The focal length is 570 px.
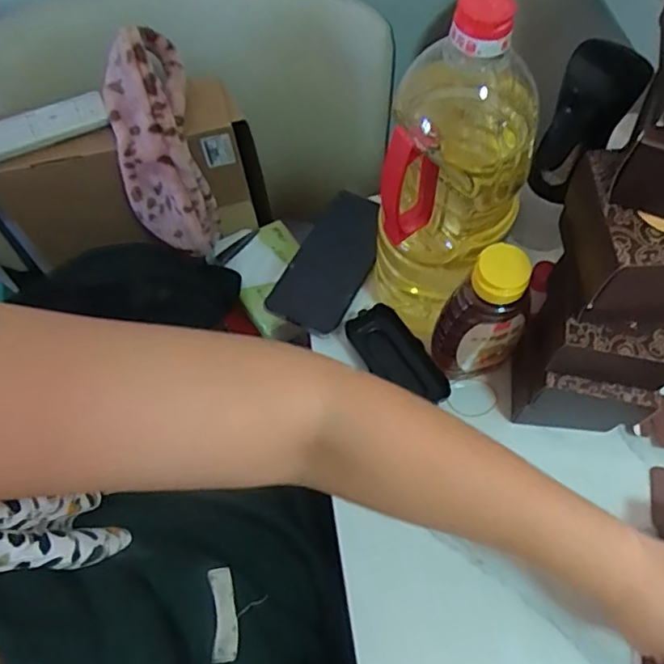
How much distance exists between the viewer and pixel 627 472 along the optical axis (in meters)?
0.484

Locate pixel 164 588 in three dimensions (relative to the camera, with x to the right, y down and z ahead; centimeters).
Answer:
(-13.1, 20.1, 44.6)

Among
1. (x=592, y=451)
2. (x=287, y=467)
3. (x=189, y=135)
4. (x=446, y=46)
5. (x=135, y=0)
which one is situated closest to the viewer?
(x=287, y=467)

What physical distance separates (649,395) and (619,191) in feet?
0.574

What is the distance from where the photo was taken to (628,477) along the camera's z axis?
0.483 metres

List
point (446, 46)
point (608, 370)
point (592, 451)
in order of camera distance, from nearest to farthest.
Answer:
point (446, 46)
point (608, 370)
point (592, 451)

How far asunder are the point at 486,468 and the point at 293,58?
580mm

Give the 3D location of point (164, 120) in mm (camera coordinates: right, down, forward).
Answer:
(-165, -208, 591)

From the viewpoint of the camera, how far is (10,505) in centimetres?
27.7

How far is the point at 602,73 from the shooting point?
365 mm

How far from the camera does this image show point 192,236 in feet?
2.171

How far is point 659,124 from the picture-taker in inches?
11.53

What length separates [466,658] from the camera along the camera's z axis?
0.445 meters

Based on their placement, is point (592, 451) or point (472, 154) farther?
point (592, 451)

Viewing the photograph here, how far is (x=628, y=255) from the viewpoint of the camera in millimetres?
314

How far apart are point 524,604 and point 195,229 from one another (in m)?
0.499

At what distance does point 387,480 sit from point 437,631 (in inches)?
8.26

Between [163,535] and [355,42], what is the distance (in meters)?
0.574

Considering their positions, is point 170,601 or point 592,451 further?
point 592,451

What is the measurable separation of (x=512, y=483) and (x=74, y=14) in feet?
2.482

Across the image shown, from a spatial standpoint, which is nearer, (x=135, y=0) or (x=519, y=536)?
(x=519, y=536)

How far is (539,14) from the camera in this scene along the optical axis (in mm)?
700

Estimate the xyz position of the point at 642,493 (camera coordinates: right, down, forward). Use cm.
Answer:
(27.1, 14.1, 47.8)
